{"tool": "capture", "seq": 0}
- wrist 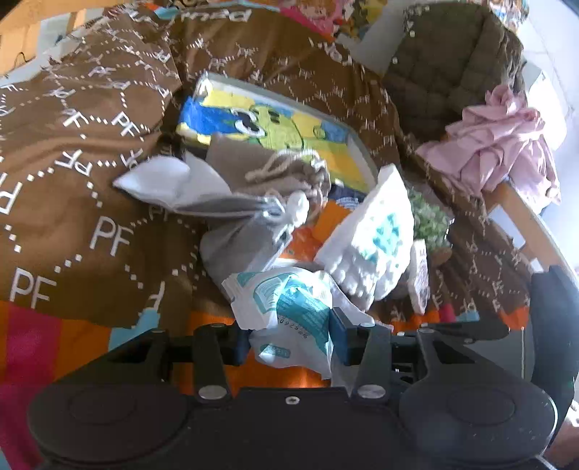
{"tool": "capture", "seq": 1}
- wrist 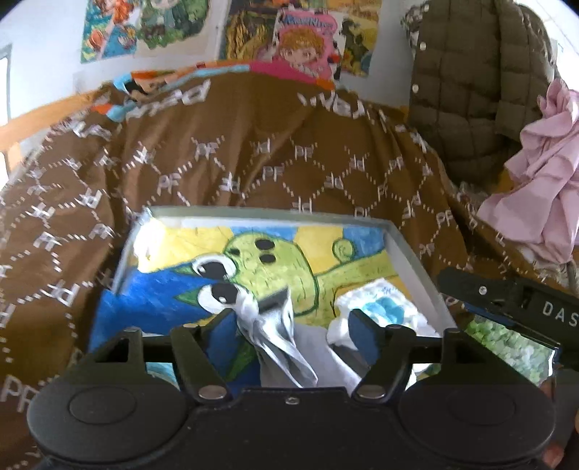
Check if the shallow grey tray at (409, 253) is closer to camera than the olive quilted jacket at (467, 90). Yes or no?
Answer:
Yes
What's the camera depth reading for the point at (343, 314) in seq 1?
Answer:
Estimated at 0.262 meters.
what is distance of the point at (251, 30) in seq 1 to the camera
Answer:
It's roughly 0.681 meters from the lens.
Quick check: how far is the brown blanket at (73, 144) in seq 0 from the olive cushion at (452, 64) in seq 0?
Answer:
Around 1.029 meters.
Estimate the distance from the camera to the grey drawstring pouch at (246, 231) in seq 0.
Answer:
It's 0.180 meters away.
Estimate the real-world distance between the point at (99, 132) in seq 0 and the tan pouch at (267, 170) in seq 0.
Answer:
0.183 meters or so.
